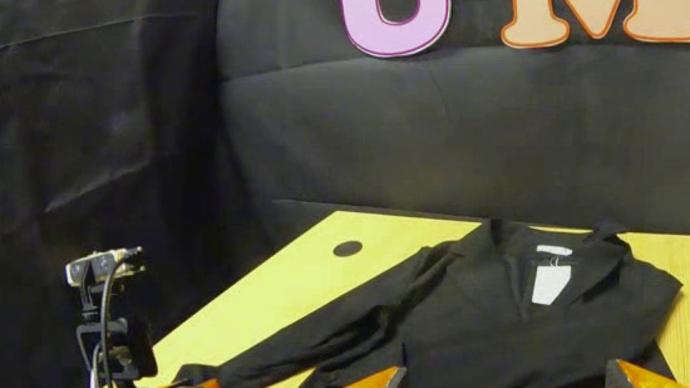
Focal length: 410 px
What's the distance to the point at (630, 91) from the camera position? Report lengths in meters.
0.541

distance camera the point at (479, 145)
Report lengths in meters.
0.741

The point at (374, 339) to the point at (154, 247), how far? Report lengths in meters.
0.705

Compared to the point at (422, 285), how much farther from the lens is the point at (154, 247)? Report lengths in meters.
0.409

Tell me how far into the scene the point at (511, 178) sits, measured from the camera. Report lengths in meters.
0.724

